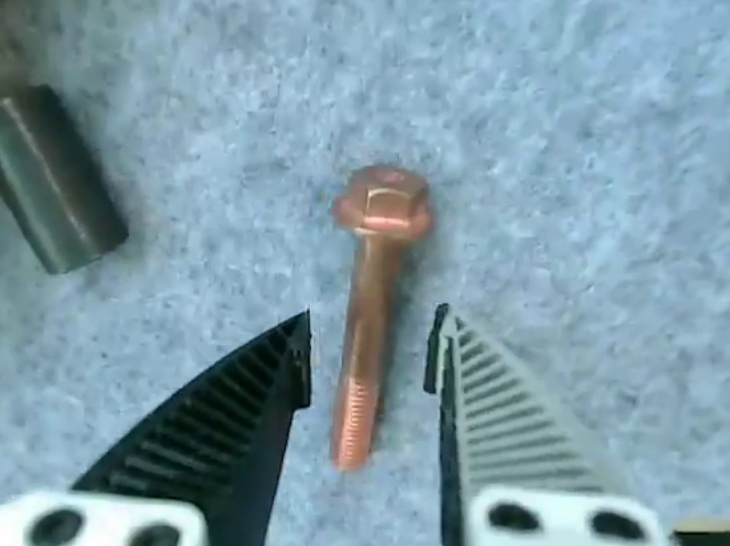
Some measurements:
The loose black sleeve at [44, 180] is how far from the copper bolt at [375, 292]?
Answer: Roughly 2.7 in
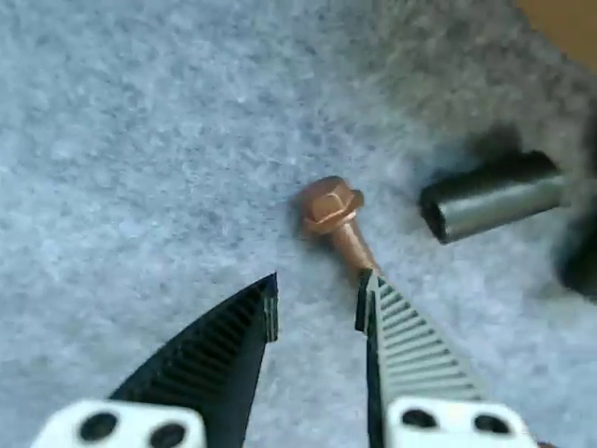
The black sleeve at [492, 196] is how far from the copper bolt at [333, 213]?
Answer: Roughly 1.8 in
